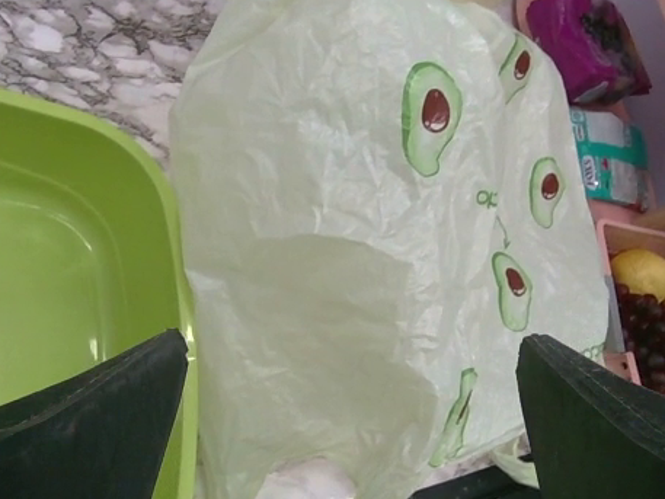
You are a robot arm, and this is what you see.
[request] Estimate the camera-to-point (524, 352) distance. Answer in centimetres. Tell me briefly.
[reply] About 13.8 cm.
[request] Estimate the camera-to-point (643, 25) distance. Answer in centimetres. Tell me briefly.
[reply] About 84.9 cm.
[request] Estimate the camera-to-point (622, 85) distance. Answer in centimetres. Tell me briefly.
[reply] About 70.2 cm.
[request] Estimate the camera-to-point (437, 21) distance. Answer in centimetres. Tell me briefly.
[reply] About 30.6 cm.
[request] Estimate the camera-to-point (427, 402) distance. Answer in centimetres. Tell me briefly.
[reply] About 28.6 cm.
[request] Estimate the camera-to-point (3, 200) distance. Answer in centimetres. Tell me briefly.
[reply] About 36.0 cm.
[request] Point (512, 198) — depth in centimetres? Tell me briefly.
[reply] 43.7 cm from the camera.
